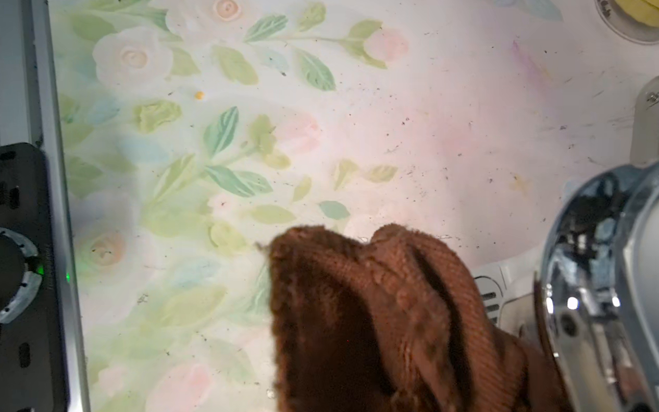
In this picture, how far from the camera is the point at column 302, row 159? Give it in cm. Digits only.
33.0
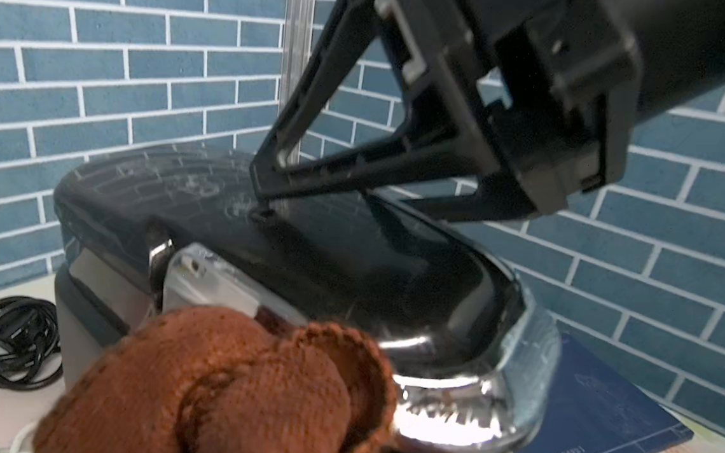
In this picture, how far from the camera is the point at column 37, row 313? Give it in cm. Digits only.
34.3
